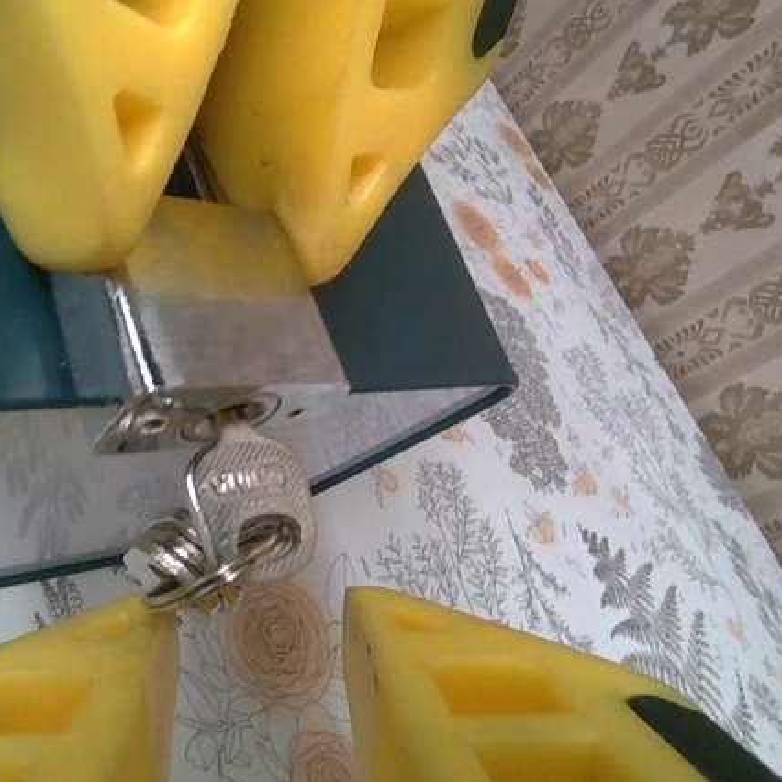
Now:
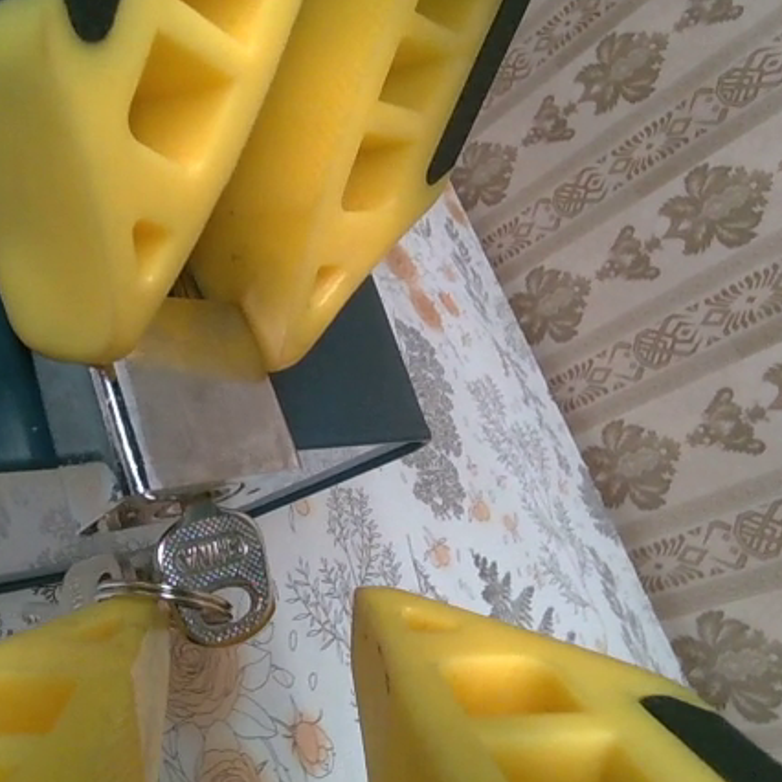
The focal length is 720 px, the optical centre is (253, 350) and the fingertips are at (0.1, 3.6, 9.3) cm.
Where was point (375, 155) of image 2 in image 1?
[409, 26]
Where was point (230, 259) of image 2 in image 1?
[260, 166]
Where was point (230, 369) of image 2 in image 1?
[262, 277]
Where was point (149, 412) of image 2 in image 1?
[161, 310]
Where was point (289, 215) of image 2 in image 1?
[311, 99]
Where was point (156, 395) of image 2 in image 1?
[171, 294]
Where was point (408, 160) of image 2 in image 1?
[448, 26]
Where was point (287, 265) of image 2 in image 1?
[316, 157]
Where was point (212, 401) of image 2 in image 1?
[239, 304]
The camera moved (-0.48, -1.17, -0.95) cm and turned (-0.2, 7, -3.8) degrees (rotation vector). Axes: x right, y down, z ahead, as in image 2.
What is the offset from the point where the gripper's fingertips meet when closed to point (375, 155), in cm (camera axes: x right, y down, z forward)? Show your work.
Same point in image 1: (409, 26)
Lens distortion: small
Corrected for the turn = (409, 26) rotated by (0.2, -7, 3.8) degrees = (340, 38)
Shift in y = 38 - 155 = -117 px
Pixels from centre = 38 - 350 = -312 px
Depth = (focal length · move down - pixels from centre · move ahead) / shift = (720 · (-1.17) - (-312) · (-0.95)) / (-117) = (-842.4 - 296.4) / (-117) = -1138.8 / (-117) = 9.7 cm
Right of the camera = (x - centre x) · depth / focal length = (375 - 253) · 9.7 / 720 = 1.6 cm
Down from the camera = (y - centre y) · depth / focal length = (155 - 350) · 9.7 / 720 = -2.6 cm
From the fingertips = (right, down, depth) - fingertips = (1.6, -2.6, 9.7) - (0.1, 3.6, 9.3) = (1.5, -6.2, 0.4) cm
Would closing now pinch that exact spot? no
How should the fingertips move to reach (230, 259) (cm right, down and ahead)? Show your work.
Same point in image 1: (260, 166)
Lens distortion: small
Corrected for the turn = (260, 166) rotated by (0.2, -7, 3.8) degrees = (184, 160)
Shift in y = 160 - 259 = -99 px
Pixels from centre = 160 - 350 = -190 px
Depth = (focal length · move down - pixels from centre · move ahead) / shift = (720 · (-1.17) - (-190) · (-0.95)) / (-99) = (-842.4 - 180.5) / (-99) = -1022.9 / (-99) = 10.3 cm
Right of the camera = (x - centre x) · depth / focal length = (230 - 253) · 10.3 / 720 = -0.3 cm
Down from the camera = (y - centre y) · depth / focal length = (259 - 350) · 10.3 / 720 = -1.3 cm
From the fingertips = (right, down, depth) - fingertips = (-0.3, -1.3, 10.3) - (0.1, 3.6, 9.3) = (-0.4, -4.9, 1.0) cm
Would closing now pinch that exact spot? no
